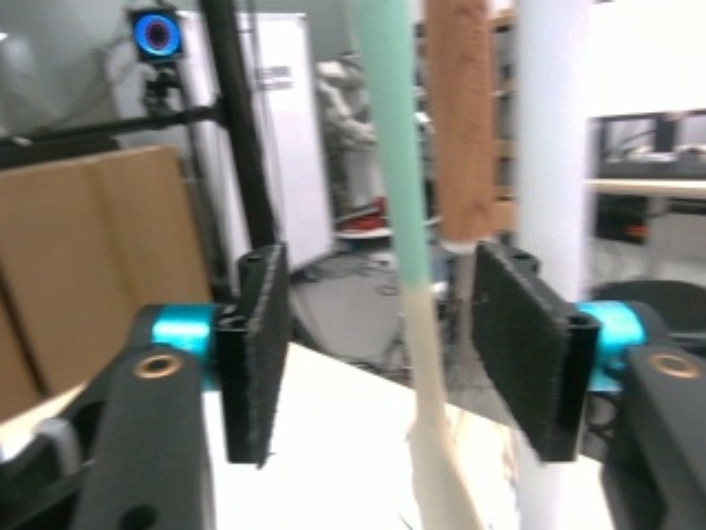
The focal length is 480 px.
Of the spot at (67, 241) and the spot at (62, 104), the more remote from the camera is the spot at (62, 104).
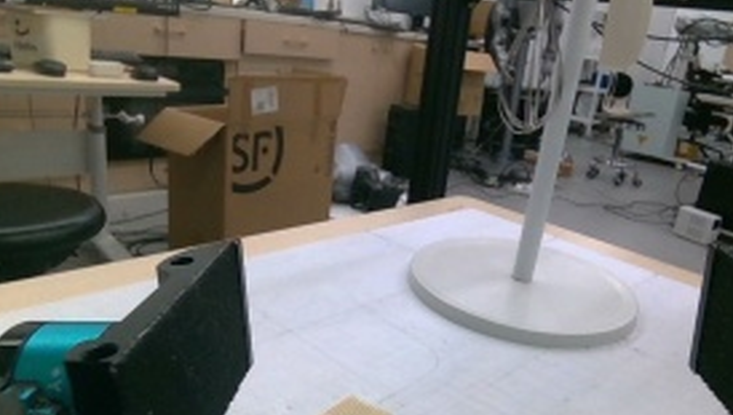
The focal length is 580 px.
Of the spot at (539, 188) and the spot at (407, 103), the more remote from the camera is the spot at (407, 103).
